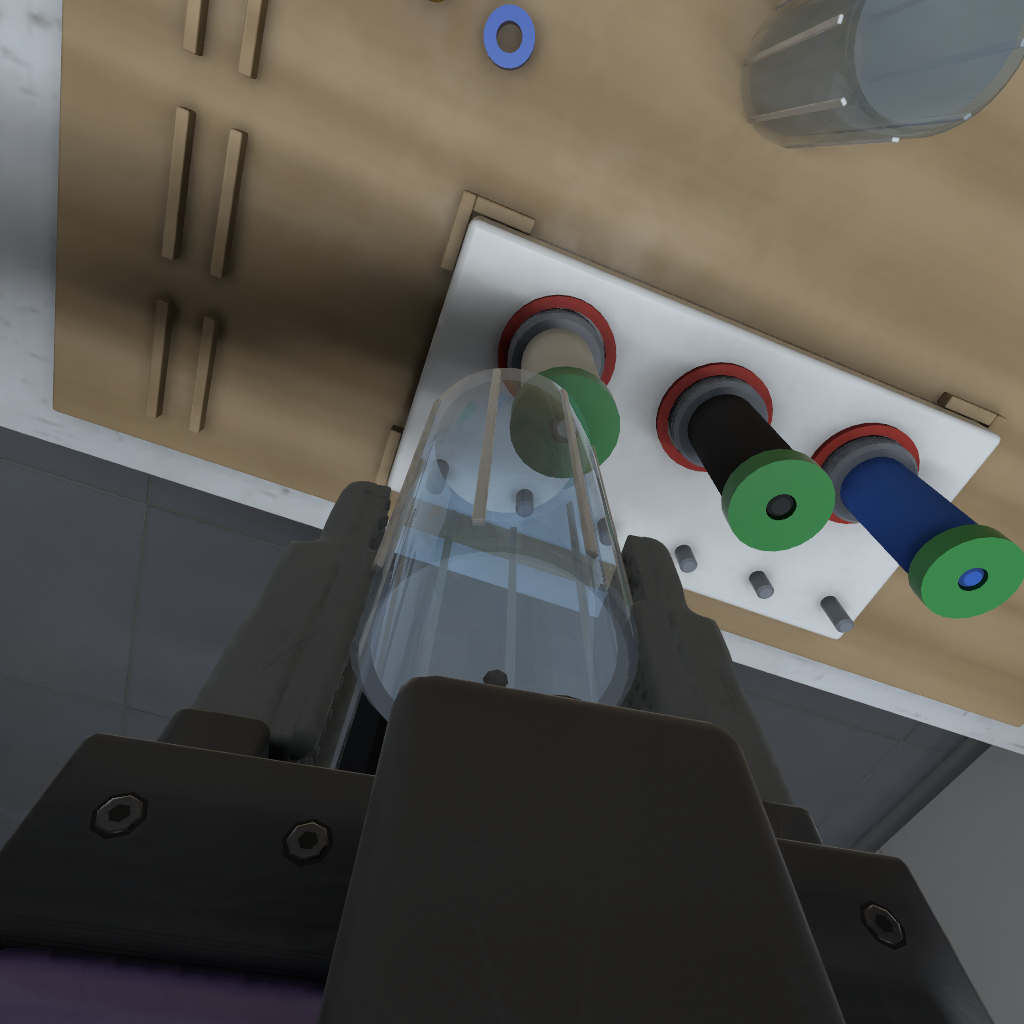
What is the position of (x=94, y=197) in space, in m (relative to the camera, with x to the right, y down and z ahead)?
(-0.205, -0.154, 0.310)

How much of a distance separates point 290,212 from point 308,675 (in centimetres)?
28.9

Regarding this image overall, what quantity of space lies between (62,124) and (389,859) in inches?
15.11

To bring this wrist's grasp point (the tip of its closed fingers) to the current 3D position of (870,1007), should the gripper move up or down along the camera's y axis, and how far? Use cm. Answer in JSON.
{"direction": "down", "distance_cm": 3.6}

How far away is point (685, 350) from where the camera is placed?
314 millimetres

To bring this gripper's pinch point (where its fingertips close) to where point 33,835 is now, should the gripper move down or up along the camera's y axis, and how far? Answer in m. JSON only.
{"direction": "down", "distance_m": 0.018}

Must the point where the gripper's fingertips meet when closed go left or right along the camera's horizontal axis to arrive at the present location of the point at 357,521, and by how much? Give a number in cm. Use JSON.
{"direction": "left", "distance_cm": 2.9}

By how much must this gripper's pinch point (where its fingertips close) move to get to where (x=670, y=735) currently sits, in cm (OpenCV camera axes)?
(1.7, 0.8, -10.3)

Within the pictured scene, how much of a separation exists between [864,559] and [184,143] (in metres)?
0.417

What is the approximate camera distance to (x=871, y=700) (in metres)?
0.476

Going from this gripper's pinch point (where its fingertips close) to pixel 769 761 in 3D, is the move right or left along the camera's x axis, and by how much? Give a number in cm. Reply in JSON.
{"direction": "right", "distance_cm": 4.3}

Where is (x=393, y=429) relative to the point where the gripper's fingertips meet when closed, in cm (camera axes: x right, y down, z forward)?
(-6.4, -5.8, 20.0)

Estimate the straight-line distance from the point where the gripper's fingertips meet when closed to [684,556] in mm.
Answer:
225

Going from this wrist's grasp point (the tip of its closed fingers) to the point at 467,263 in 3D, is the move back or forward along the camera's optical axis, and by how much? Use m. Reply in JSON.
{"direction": "forward", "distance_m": 0.139}

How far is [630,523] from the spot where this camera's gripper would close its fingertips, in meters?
0.217

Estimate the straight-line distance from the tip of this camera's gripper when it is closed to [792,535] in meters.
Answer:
0.144

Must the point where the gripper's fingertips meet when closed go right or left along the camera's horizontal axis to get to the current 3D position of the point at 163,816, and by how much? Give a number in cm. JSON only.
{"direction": "left", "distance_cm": 3.1}

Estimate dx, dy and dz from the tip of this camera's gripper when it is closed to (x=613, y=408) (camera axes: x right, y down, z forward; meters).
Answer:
(0.039, -0.048, 0.066)

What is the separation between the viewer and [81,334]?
0.342m

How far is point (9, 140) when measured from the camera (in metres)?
0.309
